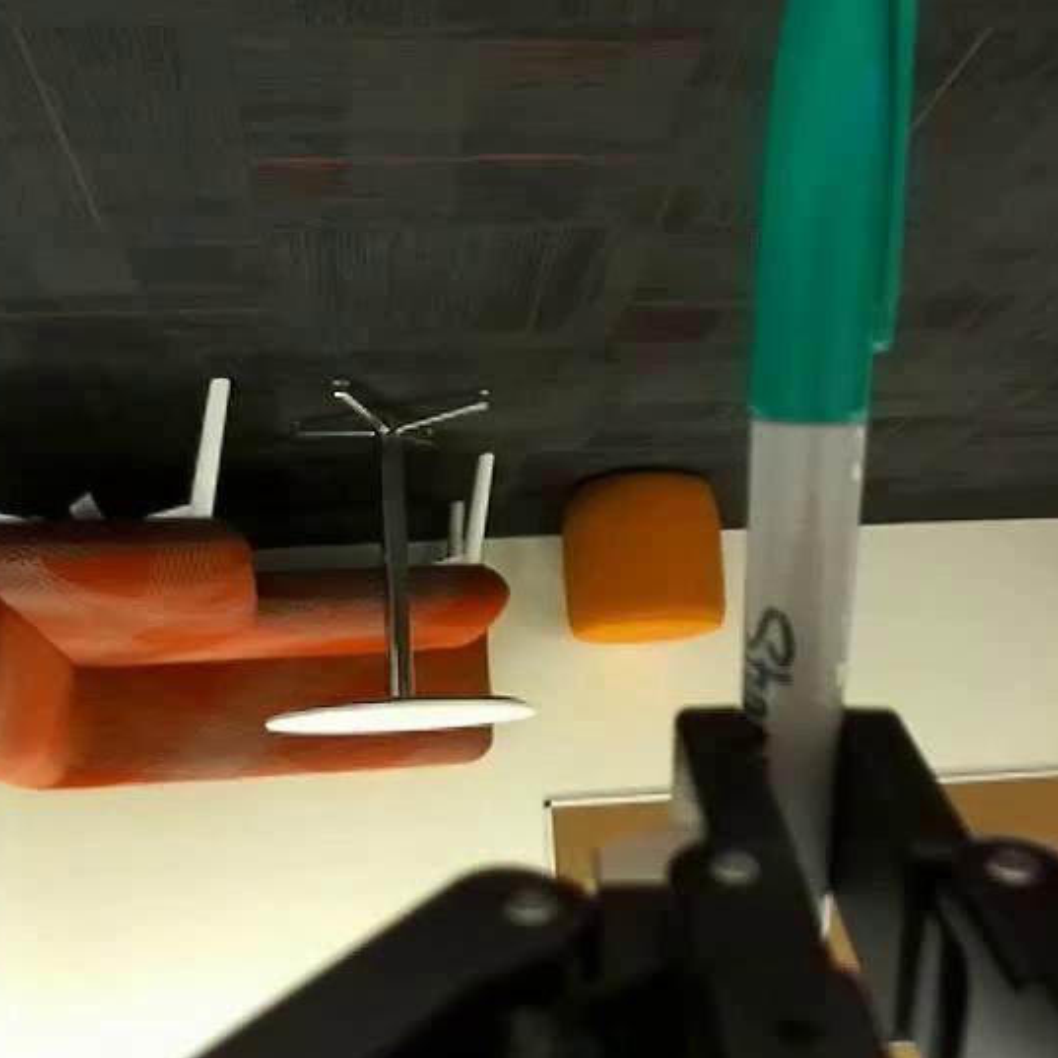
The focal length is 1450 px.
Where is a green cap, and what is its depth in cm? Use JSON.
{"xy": [830, 231], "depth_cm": 14.5}
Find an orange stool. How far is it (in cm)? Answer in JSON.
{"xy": [637, 517], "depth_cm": 422.6}
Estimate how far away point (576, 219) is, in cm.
241.1
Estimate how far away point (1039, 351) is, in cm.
331.3
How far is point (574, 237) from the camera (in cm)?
248.3
